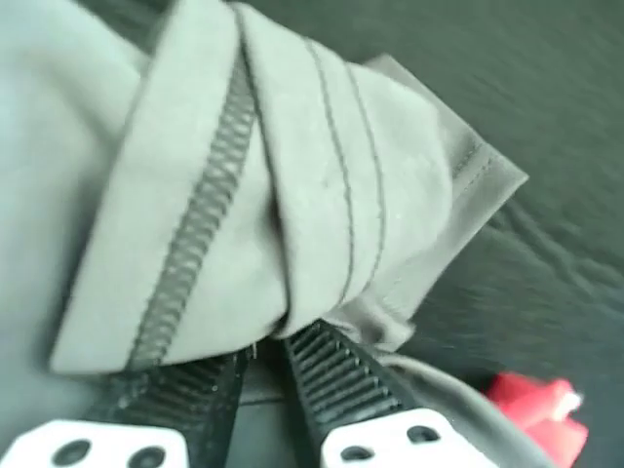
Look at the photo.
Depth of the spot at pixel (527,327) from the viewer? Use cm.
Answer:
15.6
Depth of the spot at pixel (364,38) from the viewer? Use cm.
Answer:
14.7
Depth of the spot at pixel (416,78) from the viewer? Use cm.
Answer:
14.7
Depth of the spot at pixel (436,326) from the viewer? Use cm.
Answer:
15.9
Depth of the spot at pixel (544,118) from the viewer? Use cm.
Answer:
14.6
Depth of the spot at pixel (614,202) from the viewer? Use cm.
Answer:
14.6
